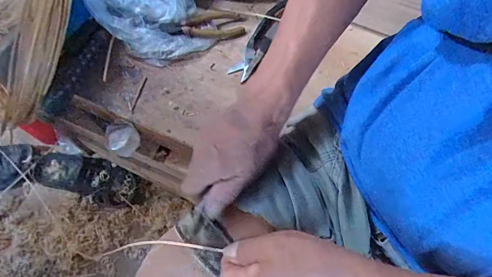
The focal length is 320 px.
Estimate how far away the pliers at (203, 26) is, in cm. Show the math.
Edge pixels: (160, 27), (244, 27)
Actual size across the view ~ 15.5 cm
Apparent size = 244 - 160 = 84 px
Depth = focal length * actual size / apparent size = 320 * 15.5 / 84 = 59.0 cm
